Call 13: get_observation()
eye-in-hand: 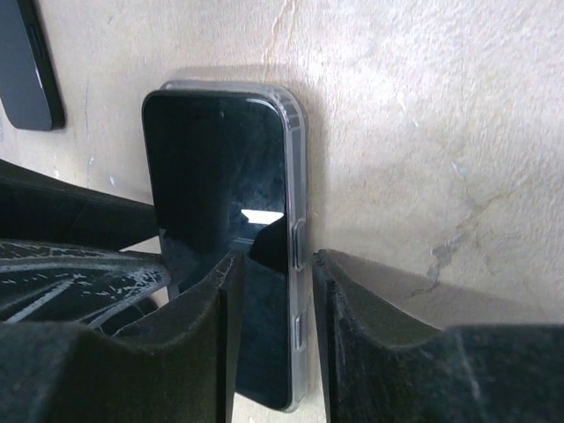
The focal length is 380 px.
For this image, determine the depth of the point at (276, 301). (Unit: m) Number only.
0.153
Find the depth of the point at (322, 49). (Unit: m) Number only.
0.124
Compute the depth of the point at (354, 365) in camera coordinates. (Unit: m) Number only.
0.069
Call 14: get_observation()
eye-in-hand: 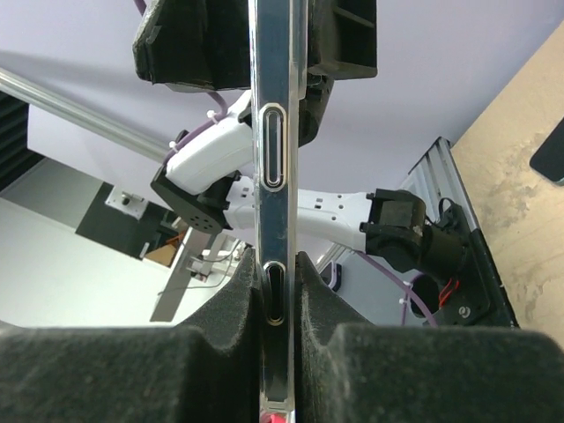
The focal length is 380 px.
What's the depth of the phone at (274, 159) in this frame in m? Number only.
0.093
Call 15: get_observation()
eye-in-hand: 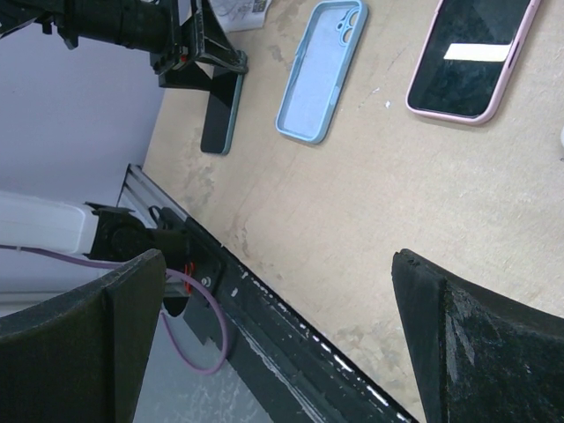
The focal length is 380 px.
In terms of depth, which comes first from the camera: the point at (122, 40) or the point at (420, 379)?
point at (420, 379)
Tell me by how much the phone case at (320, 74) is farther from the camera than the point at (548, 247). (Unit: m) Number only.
0.170
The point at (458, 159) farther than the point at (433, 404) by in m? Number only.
0.197
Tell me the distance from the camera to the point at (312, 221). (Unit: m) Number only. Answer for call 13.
0.149
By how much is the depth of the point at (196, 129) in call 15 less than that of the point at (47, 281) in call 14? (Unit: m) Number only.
2.365
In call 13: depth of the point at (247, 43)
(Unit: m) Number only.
0.141
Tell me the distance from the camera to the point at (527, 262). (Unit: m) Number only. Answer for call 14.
0.420
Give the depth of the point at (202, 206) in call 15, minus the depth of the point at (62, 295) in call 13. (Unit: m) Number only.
0.433
